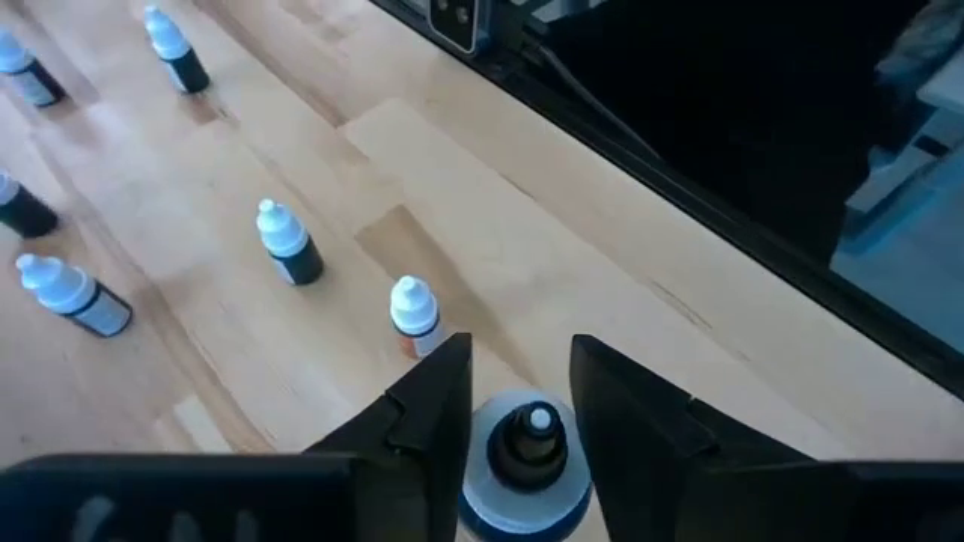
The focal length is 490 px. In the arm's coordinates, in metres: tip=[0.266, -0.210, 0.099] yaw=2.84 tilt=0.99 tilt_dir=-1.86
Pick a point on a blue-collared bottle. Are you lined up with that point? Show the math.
Blue-collared bottle: at (523, 455)
Going straight down, the gripper lands at: (519, 475)
Offset right in the picture: about -0.003 m
Offset up in the picture: about -0.021 m (as if seen from straight overhead; perspective puts the point's pixel above the landing spot)
Picture right, in the arm's axes = (cos(yaw), sin(yaw)) = (cos(2.84), sin(2.84)) = (-0.955, 0.297)
Picture up, in the arm's axes = (-sin(yaw), cos(yaw)) = (-0.297, -0.955)
Move = offset right * picture right + offset up * picture up = -0.003 * (-0.955, 0.297) + (-0.021) * (-0.297, -0.955) = (0.009, 0.019) m
Goal = tip + move = (0.266, -0.210) + (0.009, 0.019) = (0.275, -0.191) m
Length of the move = sqrt(0.009^2 + 0.019^2) = 0.021 m
Lined up (within 0.02 m)? 0.021 >= 0.02, so no
